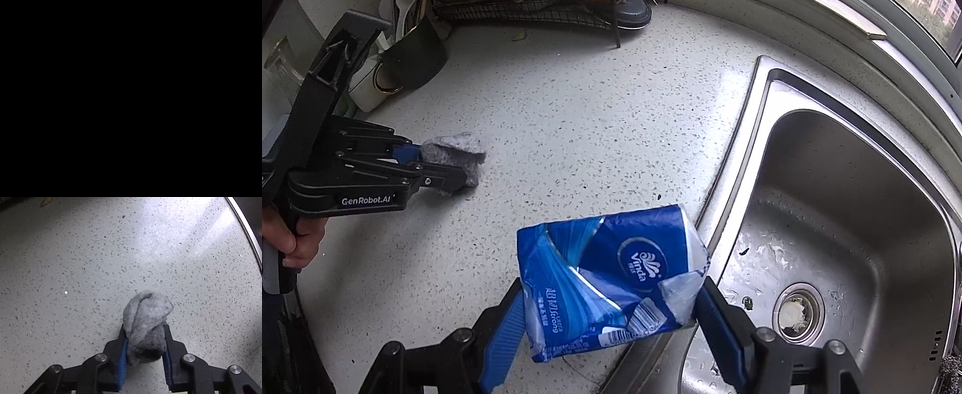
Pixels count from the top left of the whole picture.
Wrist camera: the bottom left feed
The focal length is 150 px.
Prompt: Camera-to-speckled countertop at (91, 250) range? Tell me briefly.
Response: Close to 15.8 centimetres.

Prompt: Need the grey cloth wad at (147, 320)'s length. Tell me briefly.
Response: Best guess, 5.0 centimetres.

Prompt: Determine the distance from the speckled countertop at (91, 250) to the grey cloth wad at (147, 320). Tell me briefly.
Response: Around 10.7 centimetres.

